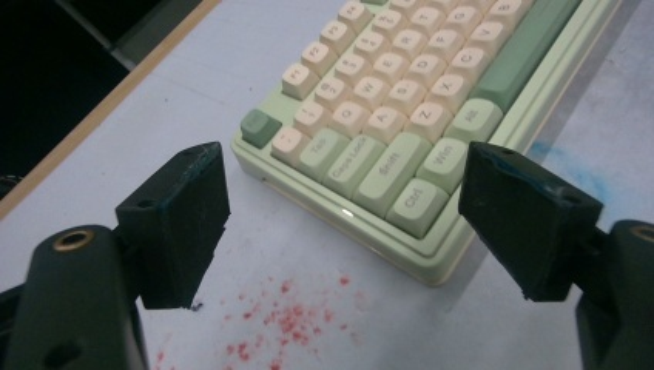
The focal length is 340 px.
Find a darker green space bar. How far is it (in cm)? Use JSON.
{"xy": [508, 74], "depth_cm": 15.1}
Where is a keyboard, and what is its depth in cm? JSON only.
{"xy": [423, 76], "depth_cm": 16.8}
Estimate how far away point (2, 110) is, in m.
1.260
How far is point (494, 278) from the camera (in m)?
0.137
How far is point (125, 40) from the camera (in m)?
1.400
